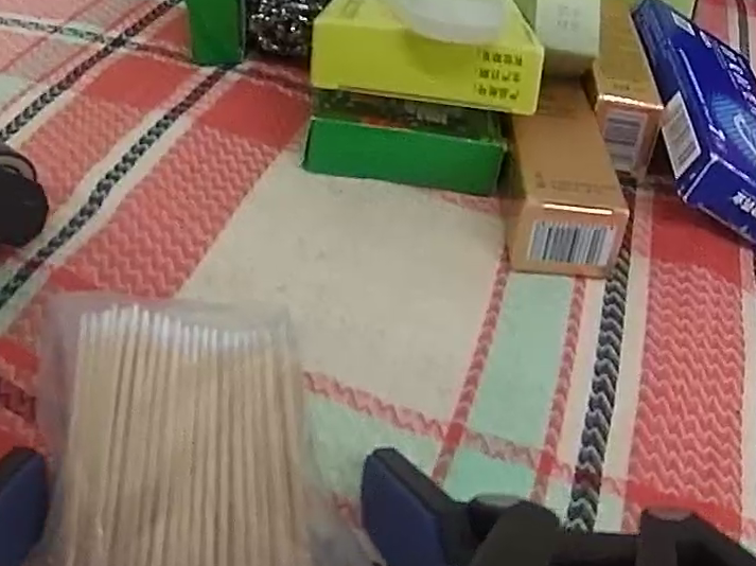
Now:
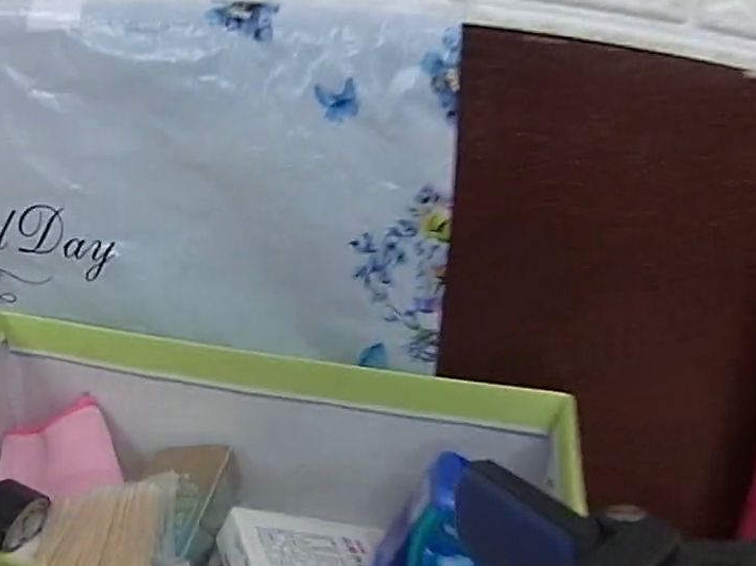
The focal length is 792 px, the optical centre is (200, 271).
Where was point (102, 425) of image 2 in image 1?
out of view
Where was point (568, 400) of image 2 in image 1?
out of view
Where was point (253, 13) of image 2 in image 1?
out of view
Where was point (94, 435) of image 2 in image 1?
out of view
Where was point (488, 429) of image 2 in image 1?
out of view
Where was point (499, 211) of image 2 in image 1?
out of view
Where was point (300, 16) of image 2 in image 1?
out of view
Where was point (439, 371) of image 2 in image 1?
out of view
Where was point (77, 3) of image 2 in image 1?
out of view
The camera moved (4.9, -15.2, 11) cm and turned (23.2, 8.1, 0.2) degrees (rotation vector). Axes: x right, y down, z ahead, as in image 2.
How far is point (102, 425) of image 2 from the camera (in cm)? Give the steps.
In image 1: out of view, so can't triangulate
Depth by eye ≈ 39.0 cm
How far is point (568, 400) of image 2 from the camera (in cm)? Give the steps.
In image 1: out of view, so can't triangulate
Depth by eye ≈ 31.0 cm
